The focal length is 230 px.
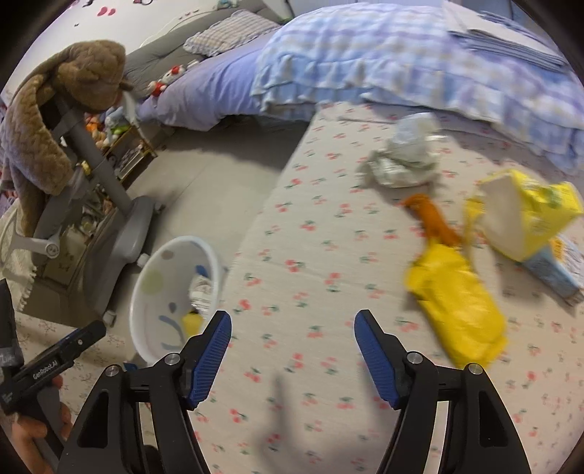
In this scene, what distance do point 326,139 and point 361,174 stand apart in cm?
9.4

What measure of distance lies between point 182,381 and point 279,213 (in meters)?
0.21

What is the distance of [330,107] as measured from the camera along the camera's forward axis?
314mm

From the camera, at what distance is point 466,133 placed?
22.3 cm

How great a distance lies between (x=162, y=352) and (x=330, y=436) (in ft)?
0.86

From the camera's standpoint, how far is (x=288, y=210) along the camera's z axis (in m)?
0.25

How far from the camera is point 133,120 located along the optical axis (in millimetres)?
1086

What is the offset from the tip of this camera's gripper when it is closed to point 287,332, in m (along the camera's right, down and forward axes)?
(-0.007, 0.031, 0.062)

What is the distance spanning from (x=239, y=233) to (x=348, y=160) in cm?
48.6

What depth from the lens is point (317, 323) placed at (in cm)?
18.7

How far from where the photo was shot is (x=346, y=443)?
0.13 meters

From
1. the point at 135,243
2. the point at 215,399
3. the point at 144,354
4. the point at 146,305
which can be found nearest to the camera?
the point at 215,399

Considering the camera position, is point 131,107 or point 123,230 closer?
point 123,230

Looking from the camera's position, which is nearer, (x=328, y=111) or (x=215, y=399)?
(x=215, y=399)

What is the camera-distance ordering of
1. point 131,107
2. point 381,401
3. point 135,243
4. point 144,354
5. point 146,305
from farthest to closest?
1. point 131,107
2. point 135,243
3. point 146,305
4. point 144,354
5. point 381,401

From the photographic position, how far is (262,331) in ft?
0.65

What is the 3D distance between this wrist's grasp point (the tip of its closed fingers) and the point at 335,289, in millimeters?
76

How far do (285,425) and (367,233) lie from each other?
193 mm

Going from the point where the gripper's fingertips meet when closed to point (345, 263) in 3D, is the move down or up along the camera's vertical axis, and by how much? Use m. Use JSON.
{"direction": "up", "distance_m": 0.030}

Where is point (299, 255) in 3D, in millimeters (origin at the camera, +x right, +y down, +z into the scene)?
(6, -1, 221)

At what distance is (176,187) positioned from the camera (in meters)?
0.95

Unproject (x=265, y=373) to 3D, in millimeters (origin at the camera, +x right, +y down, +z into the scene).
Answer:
(-26, 103, 179)

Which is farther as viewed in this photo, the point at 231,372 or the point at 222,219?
the point at 222,219

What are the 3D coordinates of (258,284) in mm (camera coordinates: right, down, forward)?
(-35, 27, 220)

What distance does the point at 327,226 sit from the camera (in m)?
0.23

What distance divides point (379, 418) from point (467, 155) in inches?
12.52

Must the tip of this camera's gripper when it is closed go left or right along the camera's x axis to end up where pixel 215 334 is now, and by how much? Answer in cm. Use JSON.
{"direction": "left", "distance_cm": 3.6}
